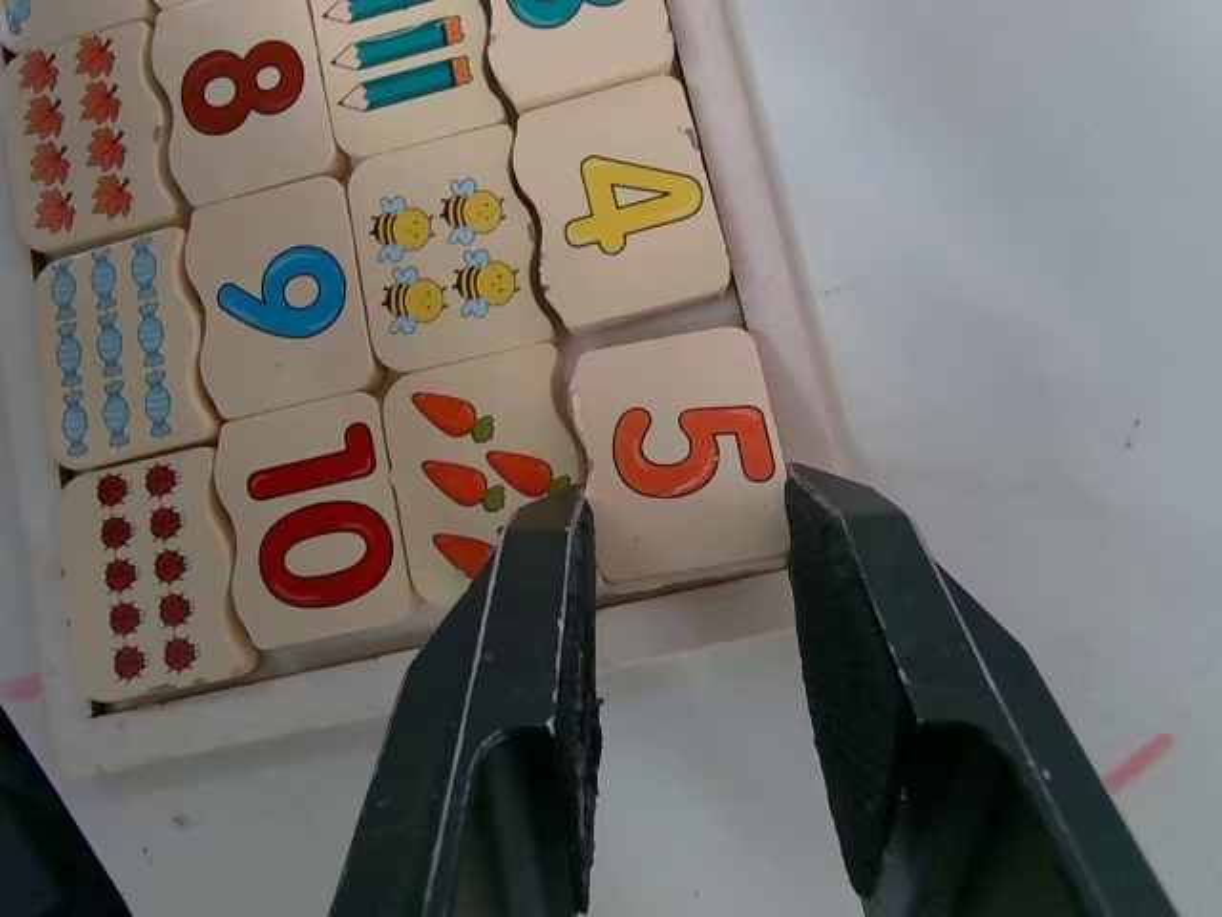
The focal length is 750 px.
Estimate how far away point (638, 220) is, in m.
0.114
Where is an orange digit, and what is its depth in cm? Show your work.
Pixel: (669, 482)
Endpoints: (695, 409), (695, 491)
Size in pixels = 491 - 409 = 82 px
True size ≈ 1.2 cm
Depth = focal length · true size / size in pixels = 750 · 1.2 / 82 = 11.0 cm
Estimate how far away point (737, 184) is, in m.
0.115
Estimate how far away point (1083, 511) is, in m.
0.110
